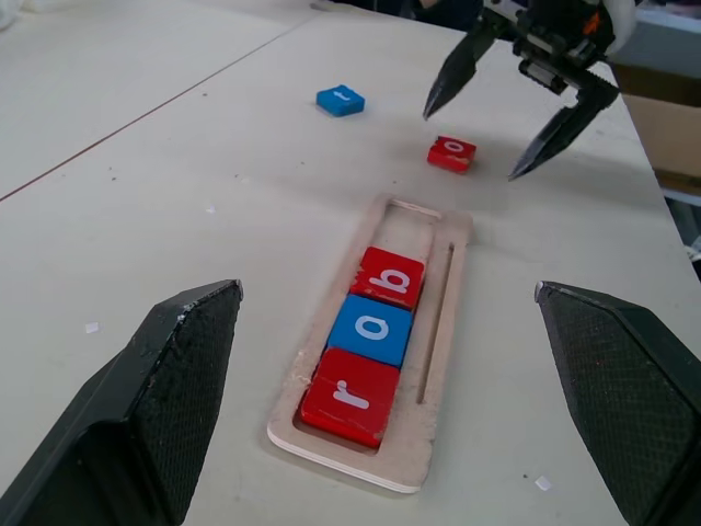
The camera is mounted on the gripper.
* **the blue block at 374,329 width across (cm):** 3.1
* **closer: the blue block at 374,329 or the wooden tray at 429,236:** blue block
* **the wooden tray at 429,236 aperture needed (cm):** 5.9
